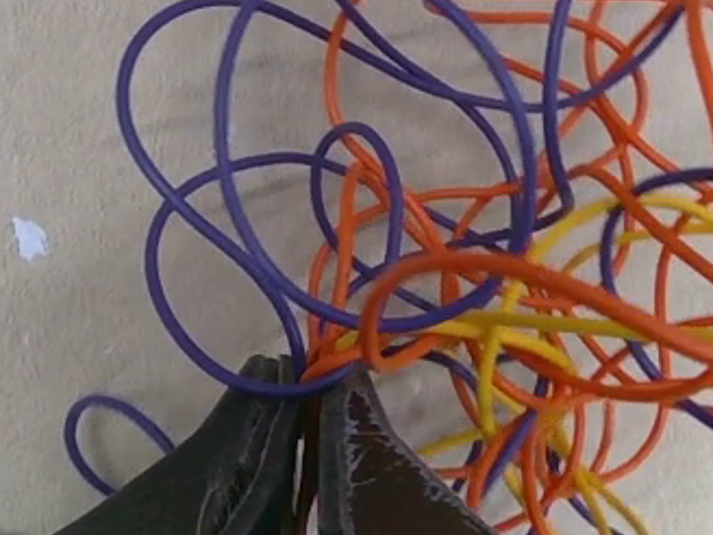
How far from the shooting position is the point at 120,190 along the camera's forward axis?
6.24 inches

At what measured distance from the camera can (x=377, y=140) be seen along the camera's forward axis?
169mm

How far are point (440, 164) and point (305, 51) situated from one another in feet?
0.113

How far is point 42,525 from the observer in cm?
15.9

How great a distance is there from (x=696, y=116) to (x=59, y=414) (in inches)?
5.74

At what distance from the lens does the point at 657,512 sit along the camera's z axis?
211mm

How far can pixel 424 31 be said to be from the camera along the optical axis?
0.177 meters

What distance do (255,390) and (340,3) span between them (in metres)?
0.079

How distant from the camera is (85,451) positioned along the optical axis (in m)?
0.160

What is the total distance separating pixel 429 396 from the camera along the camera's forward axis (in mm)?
188

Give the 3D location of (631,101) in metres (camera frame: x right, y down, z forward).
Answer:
(0.059, -0.036, 0.198)

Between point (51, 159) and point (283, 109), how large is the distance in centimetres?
4.1

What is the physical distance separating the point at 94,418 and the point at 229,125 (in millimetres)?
56

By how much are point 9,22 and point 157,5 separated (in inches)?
0.96

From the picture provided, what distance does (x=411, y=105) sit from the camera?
17.8cm

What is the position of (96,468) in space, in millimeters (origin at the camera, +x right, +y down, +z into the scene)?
(-44, 34, 161)

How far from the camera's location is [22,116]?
0.151m

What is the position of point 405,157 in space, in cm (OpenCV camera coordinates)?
(0.9, -2.1, 17.8)
